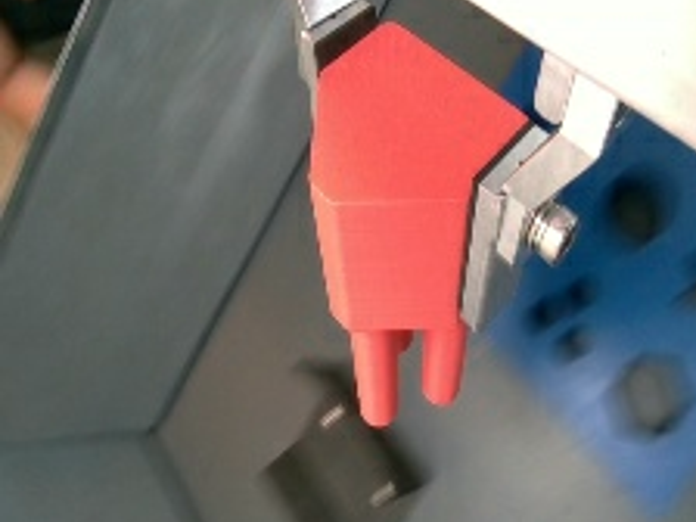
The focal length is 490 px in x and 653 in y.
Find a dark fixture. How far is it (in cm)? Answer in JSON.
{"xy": [343, 489], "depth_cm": 46.0}
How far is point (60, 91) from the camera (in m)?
0.463
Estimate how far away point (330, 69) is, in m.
0.135
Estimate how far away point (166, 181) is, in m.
0.498
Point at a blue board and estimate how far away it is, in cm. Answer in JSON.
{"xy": [669, 355], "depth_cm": 31.6}
